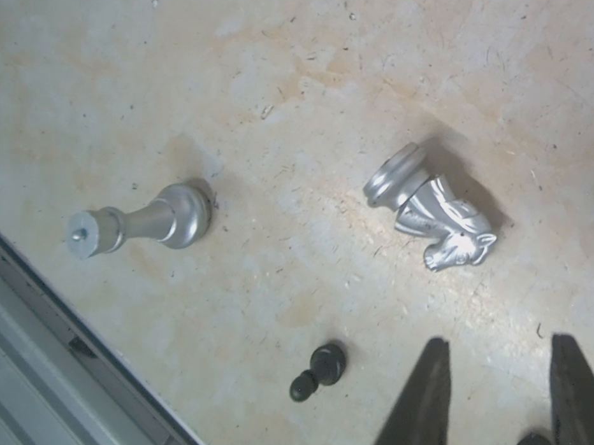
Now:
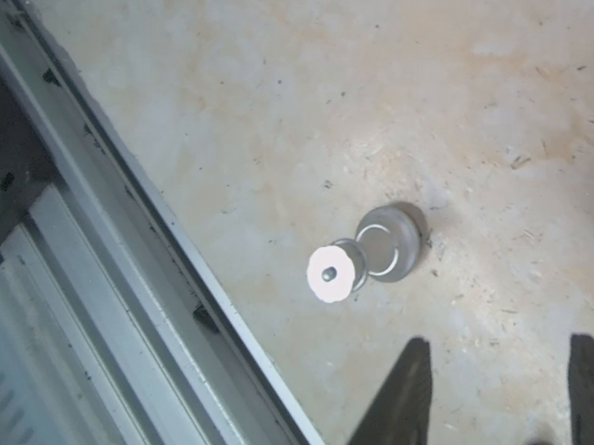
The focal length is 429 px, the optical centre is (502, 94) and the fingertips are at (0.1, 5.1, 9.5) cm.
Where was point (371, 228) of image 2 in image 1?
[152, 203]
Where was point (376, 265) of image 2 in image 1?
[158, 231]
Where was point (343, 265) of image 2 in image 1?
[90, 224]
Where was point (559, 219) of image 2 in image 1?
[303, 148]
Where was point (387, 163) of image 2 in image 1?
[173, 151]
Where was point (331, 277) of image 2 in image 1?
[81, 237]
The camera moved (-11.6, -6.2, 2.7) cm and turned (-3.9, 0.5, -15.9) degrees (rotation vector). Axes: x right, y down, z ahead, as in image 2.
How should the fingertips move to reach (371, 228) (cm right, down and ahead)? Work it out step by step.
In image 1: (152, 203)
Lens distortion: small
With the camera's turn undone = (152, 203) rotated by (3.9, -0.5, 15.9) degrees = (136, 74)
Shift in x = 136 - 371 = -235 px
Pixels from centre = 136 - 502 = -366 px
Depth = (focal length * move right - pixels from centre * move ahead) / shift = (429 * (-11.6) - (-366) * 2.7) / (-235) = (-4976.4 - (-988.2)) / (-235) = -3988.2 / (-235) = 17.0 cm
Right of the camera ~ -5.2 cm
Down from the camera ~ 5.0 cm
From the fingertips = (right, down, depth) - fingertips = (-5.2, 5.0, 17.0) - (0.1, 5.1, 9.5) = (-5.3, -0.1, 7.5) cm
If I closed now, would that point be between the fingertips? no
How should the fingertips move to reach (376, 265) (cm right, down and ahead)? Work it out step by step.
In image 1: (158, 231)
Lens distortion: small
With the camera's turn undone = (158, 231) rotated by (3.9, -0.5, 15.9) degrees = (136, 102)
Shift in x = 136 - 376 = -240 px
Pixels from centre = 136 - 502 = -366 px
Depth = (focal length * move right - pixels from centre * move ahead) / shift = (429 * (-11.6) - (-366) * 2.7) / (-240) = (-4976.4 - (-988.2)) / (-240) = -3988.2 / (-240) = 16.6 cm
Right of the camera ~ -4.8 cm
Down from the camera ~ 6.2 cm
From the fingertips = (right, down, depth) - fingertips = (-4.8, 6.2, 16.6) - (0.1, 5.1, 9.5) = (-4.9, 1.1, 7.1) cm
If I closed now, would that point be between the fingertips? no
